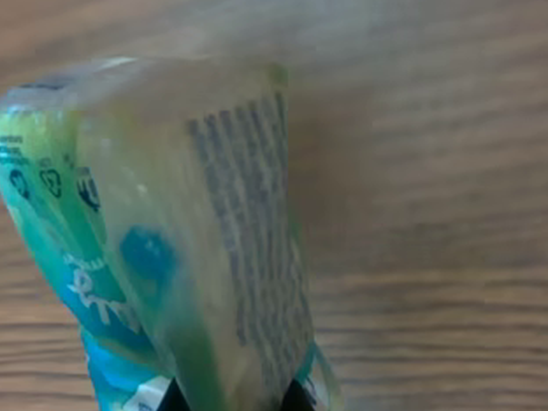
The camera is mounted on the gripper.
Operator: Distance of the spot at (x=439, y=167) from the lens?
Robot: 0.217 meters or so.
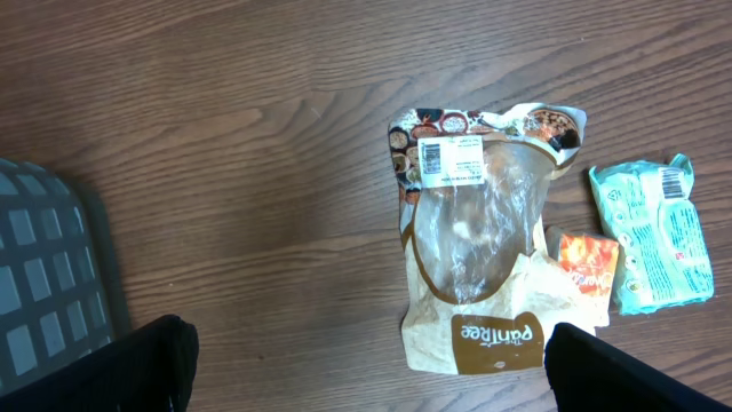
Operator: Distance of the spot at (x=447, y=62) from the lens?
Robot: 0.311 meters or so.
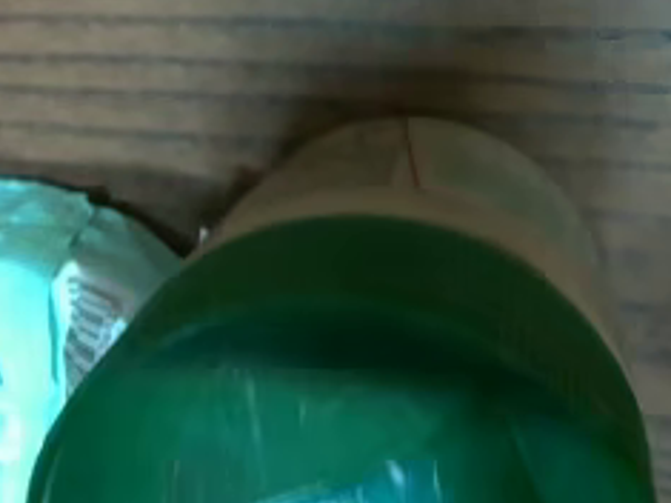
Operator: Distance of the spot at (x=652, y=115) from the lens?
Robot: 0.156 meters or so.
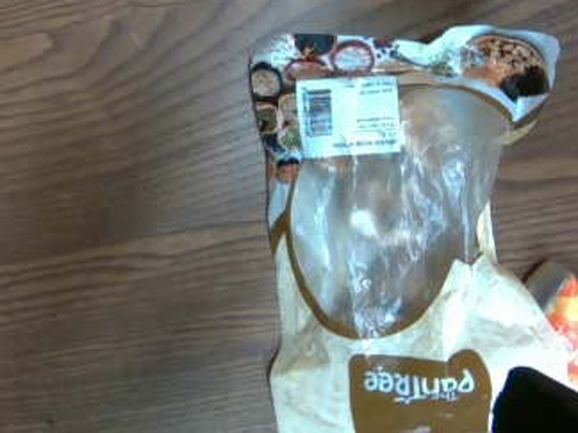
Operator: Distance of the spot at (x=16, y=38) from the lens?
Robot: 0.297 meters or so.
